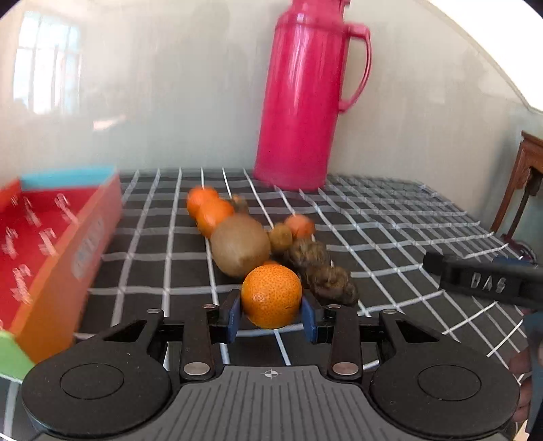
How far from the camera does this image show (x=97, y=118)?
36.3 cm

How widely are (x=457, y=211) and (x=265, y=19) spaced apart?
591mm

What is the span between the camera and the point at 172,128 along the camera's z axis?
0.42 m

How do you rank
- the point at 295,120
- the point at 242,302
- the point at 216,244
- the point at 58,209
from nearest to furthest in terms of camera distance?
1. the point at 242,302
2. the point at 216,244
3. the point at 58,209
4. the point at 295,120

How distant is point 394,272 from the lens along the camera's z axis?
254 millimetres

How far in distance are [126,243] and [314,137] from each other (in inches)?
12.38

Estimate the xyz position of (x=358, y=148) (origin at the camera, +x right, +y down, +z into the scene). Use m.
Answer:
(0.204, -0.200, 0.544)

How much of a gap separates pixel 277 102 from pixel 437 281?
34.1 cm

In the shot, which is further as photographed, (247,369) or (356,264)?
(356,264)

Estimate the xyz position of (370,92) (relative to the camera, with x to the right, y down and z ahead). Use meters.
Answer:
(0.225, -0.321, 0.479)

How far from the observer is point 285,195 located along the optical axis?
0.39 m

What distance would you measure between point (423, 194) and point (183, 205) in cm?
54.3

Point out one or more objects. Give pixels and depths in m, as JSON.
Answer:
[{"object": "kiwi", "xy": [240, 249], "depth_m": 0.185}, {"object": "small tangerine", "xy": [272, 297], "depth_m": 0.131}, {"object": "checked tablecloth", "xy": [390, 237], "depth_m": 0.321}]

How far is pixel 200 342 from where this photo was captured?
0.07 m

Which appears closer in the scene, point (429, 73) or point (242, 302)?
point (242, 302)

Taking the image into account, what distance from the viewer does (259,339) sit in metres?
0.16

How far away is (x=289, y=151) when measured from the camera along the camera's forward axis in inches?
15.42

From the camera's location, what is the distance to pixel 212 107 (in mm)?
425
